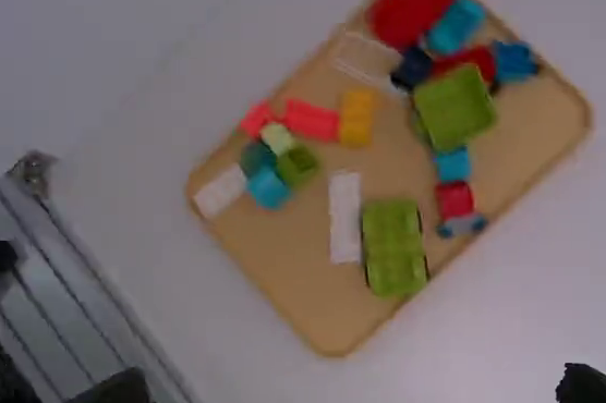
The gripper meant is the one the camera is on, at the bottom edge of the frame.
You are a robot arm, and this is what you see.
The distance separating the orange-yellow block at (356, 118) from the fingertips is 381 mm.
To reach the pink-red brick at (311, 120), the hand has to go left.
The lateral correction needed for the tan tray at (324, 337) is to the left.
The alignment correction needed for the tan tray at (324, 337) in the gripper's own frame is 33 mm to the left and 223 mm down.
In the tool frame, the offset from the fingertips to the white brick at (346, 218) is 10 mm to the left, 109 mm down and 344 mm forward.
